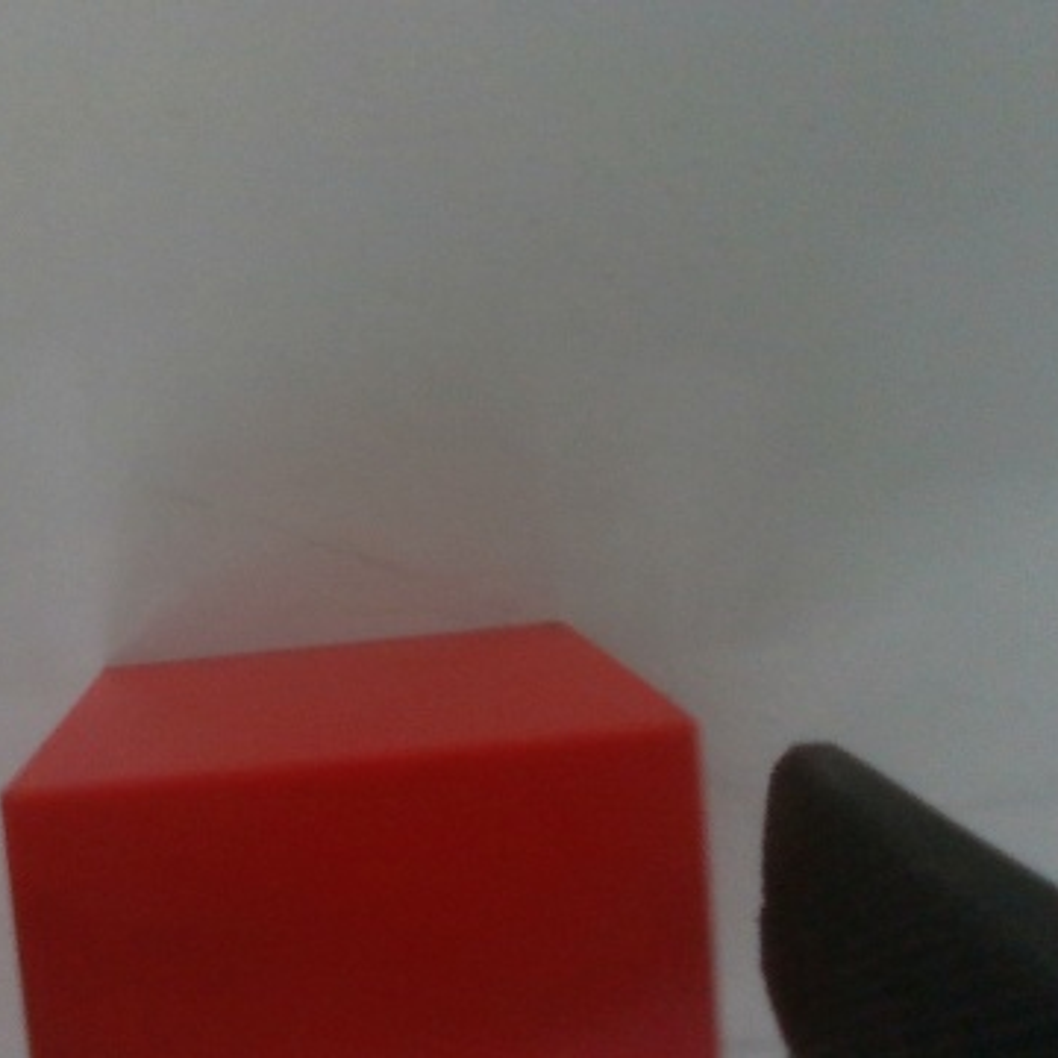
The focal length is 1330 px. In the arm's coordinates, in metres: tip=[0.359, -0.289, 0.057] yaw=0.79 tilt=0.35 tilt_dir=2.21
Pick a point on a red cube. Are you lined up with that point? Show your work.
Red cube: pixel (351, 868)
Where the gripper would land: (394, 855)
Gap right in the picture ≈ -0.004 m
Gap up in the picture ≈ 0.004 m
Picture right, in the arm's axes = (cos(yaw), sin(yaw)) = (cos(0.79), sin(0.79)) = (0.704, 0.710)
Picture up, in the arm's axes = (-sin(yaw), cos(yaw)) = (-0.710, 0.704)
Move = gap right × picture right + gap up × picture up = -0.004 × (0.704, 0.710) + 0.004 × (-0.710, 0.704) = (-0.006, 0.000) m
Target = tip + move = (0.359, -0.289) + (-0.006, 0.000) = (0.353, -0.289) m
Distance to move = √((-0.006)² + 0.000²) = 0.006 m
Lined up (within 0.02 m)? 0.006 < 0.02, so yes
